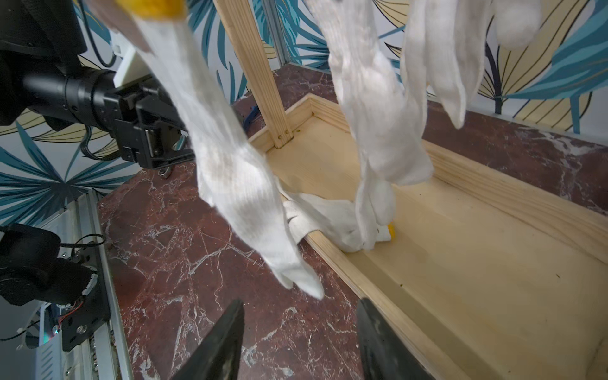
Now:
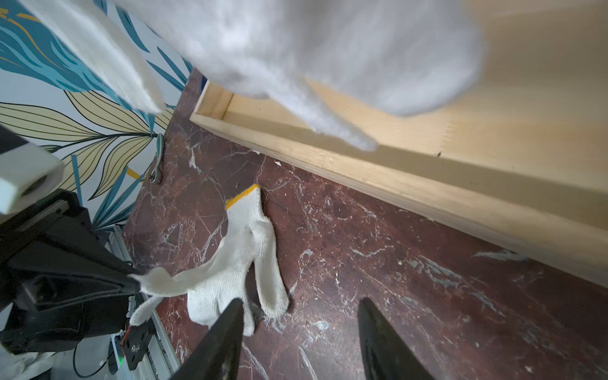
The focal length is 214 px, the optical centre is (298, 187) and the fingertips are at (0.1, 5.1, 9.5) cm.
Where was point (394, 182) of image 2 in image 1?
[375, 296]
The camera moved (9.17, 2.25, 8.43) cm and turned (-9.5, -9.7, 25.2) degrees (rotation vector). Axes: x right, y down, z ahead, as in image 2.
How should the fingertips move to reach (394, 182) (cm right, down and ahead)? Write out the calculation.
Same point in image 1: (375, 296)
Lens distortion: small, but non-square pixels can throw off triangulation
Estimated depth ~ 14.7 cm
Right of the camera = (x - centre x) * depth / focal length = (394 - 298) * 14.7 / 214 = 6.6 cm
Down from the camera = (y - centre y) * depth / focal length = (182 - 187) * 14.7 / 214 = -0.3 cm
Offset = (right, down, depth) - fingertips = (6.6, -0.3, 14.7) - (0.1, 5.1, 9.5) = (6.5, -5.4, 5.2) cm
Would the fingertips close on that exact spot? no
